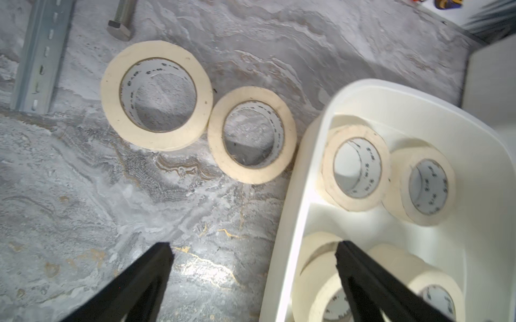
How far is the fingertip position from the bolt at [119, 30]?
I estimate 10.6 inches.
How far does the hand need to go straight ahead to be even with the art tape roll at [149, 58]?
That'd be 6.4 inches.
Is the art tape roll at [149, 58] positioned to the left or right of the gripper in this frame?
I'd say left.
